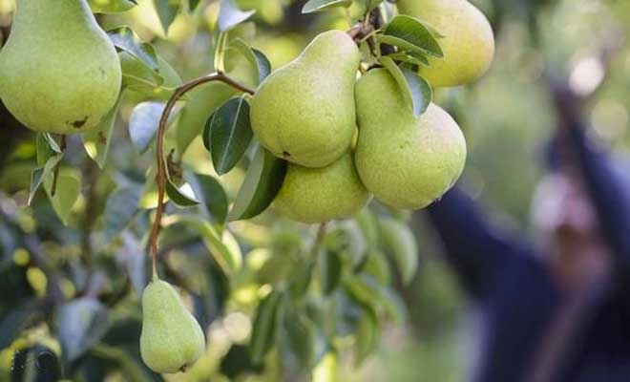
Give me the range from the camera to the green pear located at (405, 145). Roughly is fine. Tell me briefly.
Its depth is about 102 centimetres.
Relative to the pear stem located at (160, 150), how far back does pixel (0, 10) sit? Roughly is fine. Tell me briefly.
Depth difference is 40 centimetres.
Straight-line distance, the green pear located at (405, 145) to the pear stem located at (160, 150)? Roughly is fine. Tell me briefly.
The distance is about 16 centimetres.
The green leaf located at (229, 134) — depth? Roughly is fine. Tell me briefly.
It's about 110 centimetres away.
